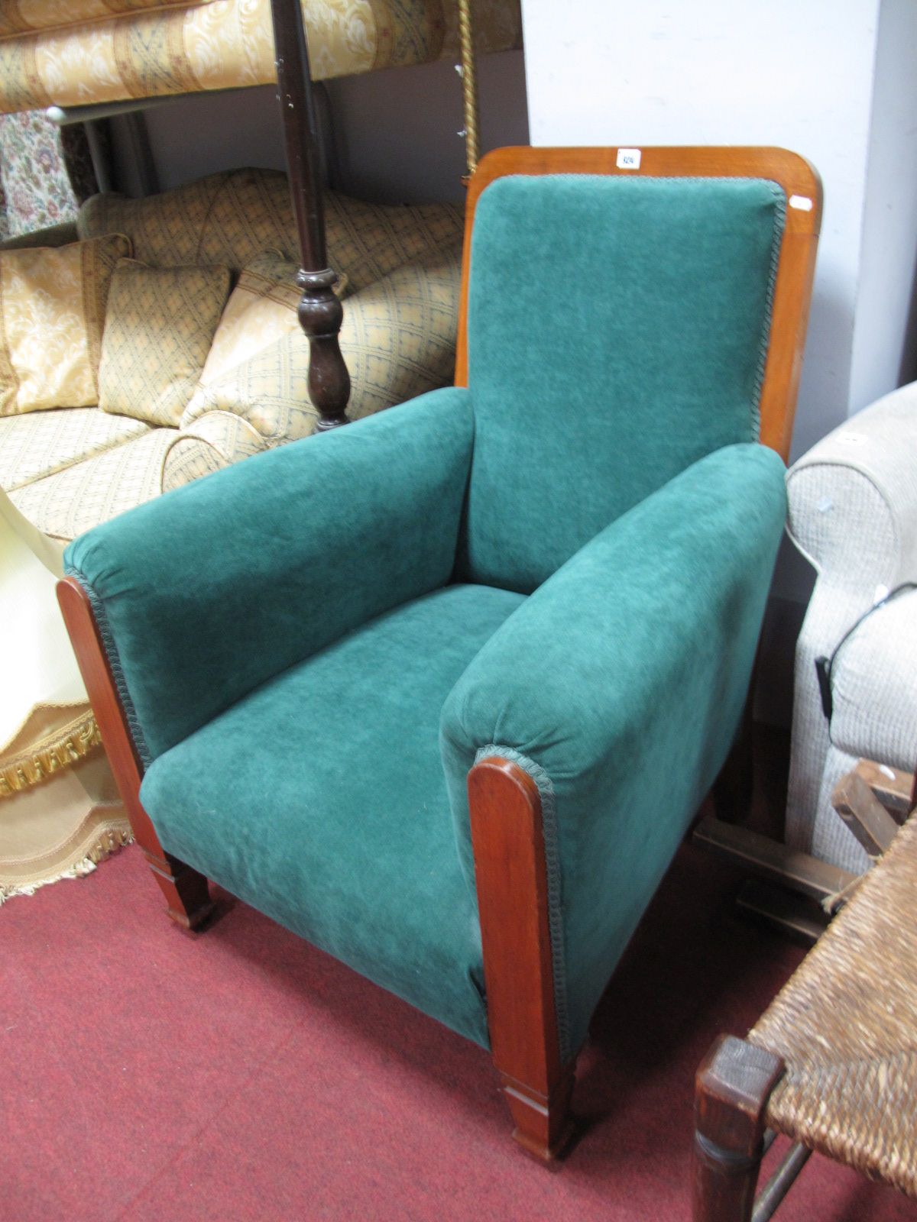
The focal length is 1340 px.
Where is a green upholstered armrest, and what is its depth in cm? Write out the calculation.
Location: (623, 698)
Edges: (568, 1050), (725, 449)
Size in pixels = √((725 − 568)² + (1050 − 449)²) = 621 px
True size ≈ 60.5 cm
Depth = focal length × true size ÷ size in pixels = 1340 × 60.5 ÷ 621 = 130.5 cm
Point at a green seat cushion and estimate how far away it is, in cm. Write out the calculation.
Location: (346, 802)
Edges: (339, 641), (358, 971)
Size in pixels = √((358 − 339)² + (971 − 641)²) = 331 px
True size ≈ 37.1 cm
Depth = focal length × true size ÷ size in pixels = 1340 × 37.1 ÷ 331 = 150.2 cm
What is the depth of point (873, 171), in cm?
165.1
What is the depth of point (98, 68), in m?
2.19
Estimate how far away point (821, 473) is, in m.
1.52
